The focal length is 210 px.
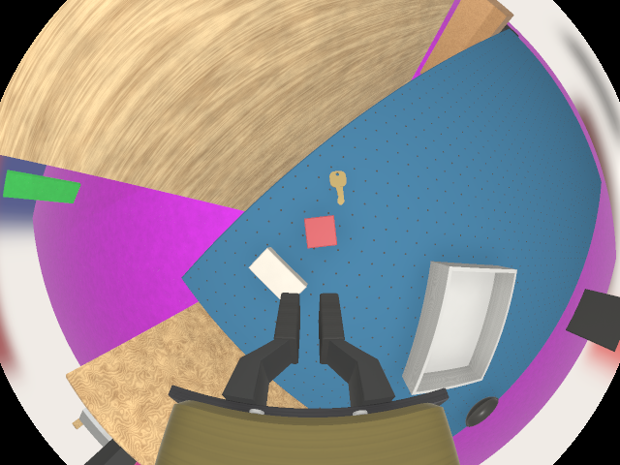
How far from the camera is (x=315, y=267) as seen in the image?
0.776 feet

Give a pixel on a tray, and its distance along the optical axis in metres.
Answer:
[459, 326], 0.221 metres

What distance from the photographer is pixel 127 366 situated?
23.5cm

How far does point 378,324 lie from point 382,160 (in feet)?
0.654

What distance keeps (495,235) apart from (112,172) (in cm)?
59.5

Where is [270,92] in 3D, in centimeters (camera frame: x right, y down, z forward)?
(-8.2, -29.4, 36.7)

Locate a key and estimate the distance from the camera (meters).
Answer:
(338, 184), 0.231 meters

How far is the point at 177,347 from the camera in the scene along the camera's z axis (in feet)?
1.280

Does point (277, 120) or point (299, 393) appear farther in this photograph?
point (277, 120)

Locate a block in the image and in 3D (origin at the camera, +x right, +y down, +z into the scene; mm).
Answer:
[277,273], at (-35, 45, 222)

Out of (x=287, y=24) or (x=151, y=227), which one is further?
(x=151, y=227)

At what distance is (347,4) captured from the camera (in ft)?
0.728

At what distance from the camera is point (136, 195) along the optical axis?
1.202m

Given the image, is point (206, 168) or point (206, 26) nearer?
point (206, 26)

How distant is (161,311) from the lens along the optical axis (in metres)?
1.193

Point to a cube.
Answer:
(321, 232)

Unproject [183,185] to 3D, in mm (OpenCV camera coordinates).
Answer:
(-293, -109, 416)

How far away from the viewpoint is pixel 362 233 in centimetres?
23.3

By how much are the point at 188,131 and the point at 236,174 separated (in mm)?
274

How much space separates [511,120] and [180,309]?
5.718 ft

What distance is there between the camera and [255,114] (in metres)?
0.400
